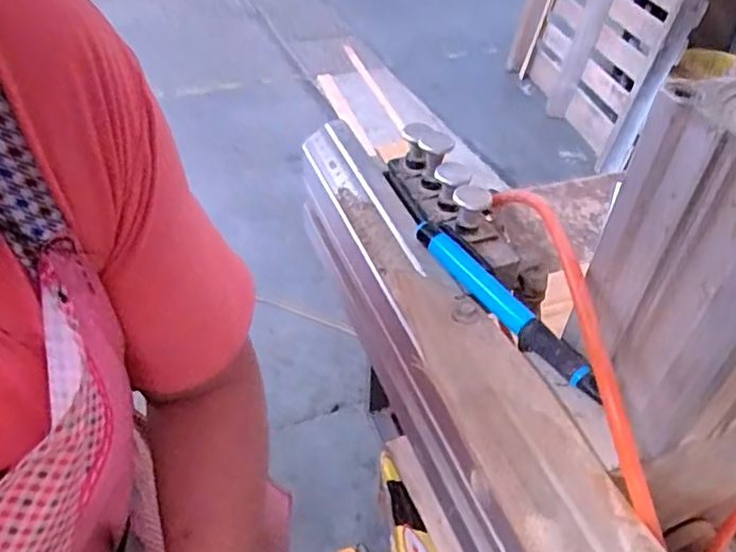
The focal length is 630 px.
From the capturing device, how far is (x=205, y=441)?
400mm

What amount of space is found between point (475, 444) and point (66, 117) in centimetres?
19.6

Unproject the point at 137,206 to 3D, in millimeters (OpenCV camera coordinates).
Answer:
(-99, -30, 269)

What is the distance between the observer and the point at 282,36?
2.33 m

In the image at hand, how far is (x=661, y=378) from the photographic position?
0.747 feet

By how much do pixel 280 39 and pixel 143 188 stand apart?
224.1 centimetres

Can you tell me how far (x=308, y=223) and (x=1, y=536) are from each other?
5.690 feet

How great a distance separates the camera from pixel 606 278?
0.24 meters

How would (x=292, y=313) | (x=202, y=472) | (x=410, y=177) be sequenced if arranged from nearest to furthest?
(x=410, y=177)
(x=202, y=472)
(x=292, y=313)

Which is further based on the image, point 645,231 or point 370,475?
point 370,475

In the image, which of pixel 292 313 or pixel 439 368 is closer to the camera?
pixel 439 368

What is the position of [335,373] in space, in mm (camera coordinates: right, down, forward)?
(-82, 246, 1593)

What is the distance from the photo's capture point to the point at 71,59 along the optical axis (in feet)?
0.74

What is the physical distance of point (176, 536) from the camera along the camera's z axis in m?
0.39

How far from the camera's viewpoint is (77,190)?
0.24 metres

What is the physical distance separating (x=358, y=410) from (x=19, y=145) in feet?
4.45

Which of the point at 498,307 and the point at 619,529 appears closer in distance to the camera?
the point at 619,529

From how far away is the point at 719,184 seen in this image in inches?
7.48

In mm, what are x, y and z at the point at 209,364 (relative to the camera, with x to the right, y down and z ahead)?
(-101, 57, 400)

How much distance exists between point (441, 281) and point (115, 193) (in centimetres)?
14.9

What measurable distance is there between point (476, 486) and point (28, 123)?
22.0 cm

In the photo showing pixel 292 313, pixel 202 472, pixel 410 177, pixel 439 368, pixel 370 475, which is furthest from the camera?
pixel 292 313

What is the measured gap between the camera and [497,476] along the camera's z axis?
0.23m
